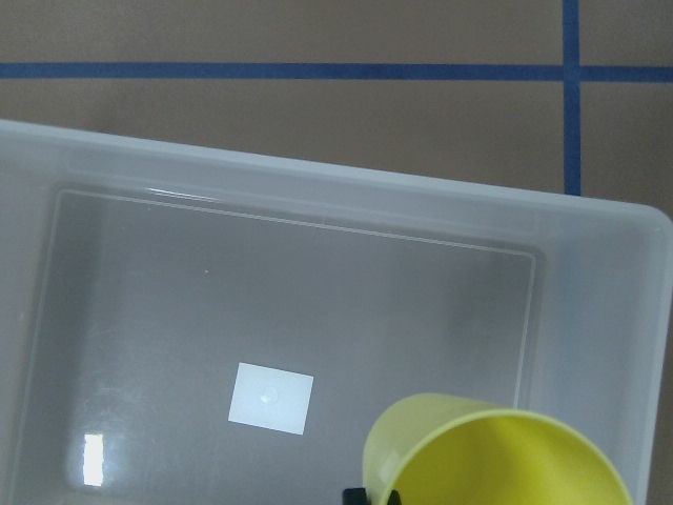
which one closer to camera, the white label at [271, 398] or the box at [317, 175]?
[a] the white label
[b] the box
b

